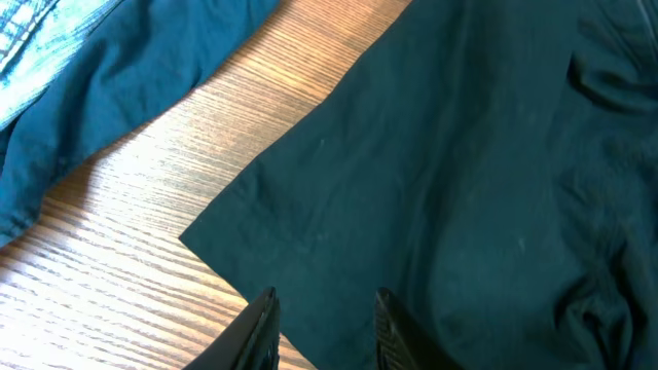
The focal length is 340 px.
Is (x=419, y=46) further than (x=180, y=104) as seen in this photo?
Yes

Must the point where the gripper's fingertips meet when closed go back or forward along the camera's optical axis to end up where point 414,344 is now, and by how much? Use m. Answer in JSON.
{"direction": "back", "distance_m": 0.033}

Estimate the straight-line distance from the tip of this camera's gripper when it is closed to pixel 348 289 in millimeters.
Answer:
146

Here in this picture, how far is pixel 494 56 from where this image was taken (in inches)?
9.95

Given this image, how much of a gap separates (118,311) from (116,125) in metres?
0.11

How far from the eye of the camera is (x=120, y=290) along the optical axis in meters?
0.20

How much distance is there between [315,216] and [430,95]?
124 mm

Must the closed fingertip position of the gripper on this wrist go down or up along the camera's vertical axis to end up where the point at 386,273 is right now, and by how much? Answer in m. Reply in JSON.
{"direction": "down", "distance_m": 0.030}

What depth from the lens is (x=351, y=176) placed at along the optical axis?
9.30 inches

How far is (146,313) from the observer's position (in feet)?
0.68

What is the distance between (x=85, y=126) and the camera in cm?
18.5

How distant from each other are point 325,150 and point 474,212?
0.404ft

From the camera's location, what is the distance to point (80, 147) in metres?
0.19

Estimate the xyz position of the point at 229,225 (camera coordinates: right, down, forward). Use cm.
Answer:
(-6.5, 2.6, 21.8)

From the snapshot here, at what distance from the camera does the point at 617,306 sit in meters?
0.27

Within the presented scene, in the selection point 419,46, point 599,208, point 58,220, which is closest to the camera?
point 58,220

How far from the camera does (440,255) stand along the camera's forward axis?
245 millimetres

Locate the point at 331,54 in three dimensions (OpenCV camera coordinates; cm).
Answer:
(0.1, -9.4, 23.8)

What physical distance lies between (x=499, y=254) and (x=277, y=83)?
0.686 feet

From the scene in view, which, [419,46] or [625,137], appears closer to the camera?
[419,46]

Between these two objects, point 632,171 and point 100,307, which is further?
point 632,171

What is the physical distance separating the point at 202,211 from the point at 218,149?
0.04 m

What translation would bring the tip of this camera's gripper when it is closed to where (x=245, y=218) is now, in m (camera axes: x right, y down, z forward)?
(-0.054, -0.012, 0.124)

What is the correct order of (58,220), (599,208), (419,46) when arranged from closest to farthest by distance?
1. (58,220)
2. (419,46)
3. (599,208)

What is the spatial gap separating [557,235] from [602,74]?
0.463 ft

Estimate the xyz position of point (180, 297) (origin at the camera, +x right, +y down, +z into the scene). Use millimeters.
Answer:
(-96, 72, 213)

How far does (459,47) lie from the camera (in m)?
0.25
